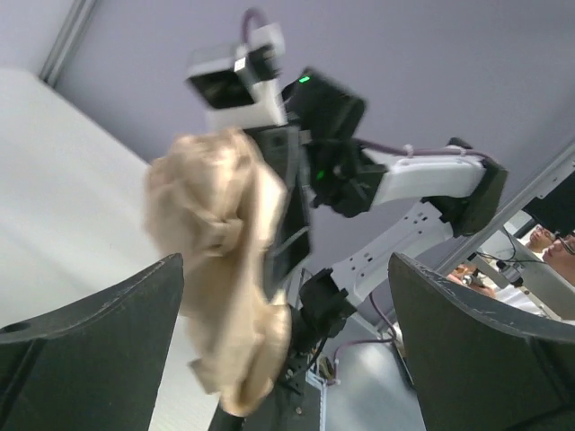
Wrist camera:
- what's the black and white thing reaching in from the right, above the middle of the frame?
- a robot arm
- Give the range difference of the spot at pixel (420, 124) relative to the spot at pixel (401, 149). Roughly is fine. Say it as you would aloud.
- Thirty-six centimetres.
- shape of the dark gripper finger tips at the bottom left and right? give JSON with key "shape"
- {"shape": "tapered with a rounded tip"}
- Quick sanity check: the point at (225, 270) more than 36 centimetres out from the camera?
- No.
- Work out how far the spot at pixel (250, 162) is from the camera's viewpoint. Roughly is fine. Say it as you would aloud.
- Eighteen centimetres.
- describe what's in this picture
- A wrist-camera view with dark gripper fingers at the bottom edges, a blurry tan item in the middle, a black and white robot arm beside it, a pale surface on the left and part of a person at the far right.
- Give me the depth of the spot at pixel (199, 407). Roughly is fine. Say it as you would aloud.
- Forty-one centimetres.
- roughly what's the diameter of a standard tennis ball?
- about 6.7 cm
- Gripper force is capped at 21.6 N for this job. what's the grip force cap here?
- The grip force is capped at 21.6 N.
